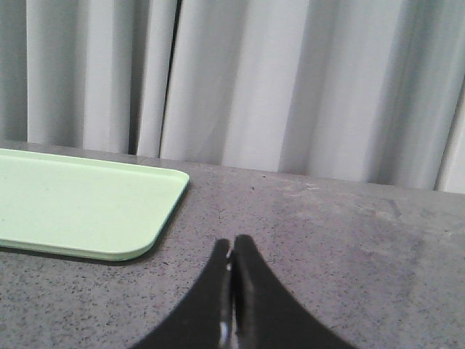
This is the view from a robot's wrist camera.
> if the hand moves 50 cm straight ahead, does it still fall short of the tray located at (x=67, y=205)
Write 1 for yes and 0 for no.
0
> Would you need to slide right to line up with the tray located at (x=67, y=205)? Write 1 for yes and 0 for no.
0
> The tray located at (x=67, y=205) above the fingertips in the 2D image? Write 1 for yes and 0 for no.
1
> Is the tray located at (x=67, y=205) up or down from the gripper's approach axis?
down
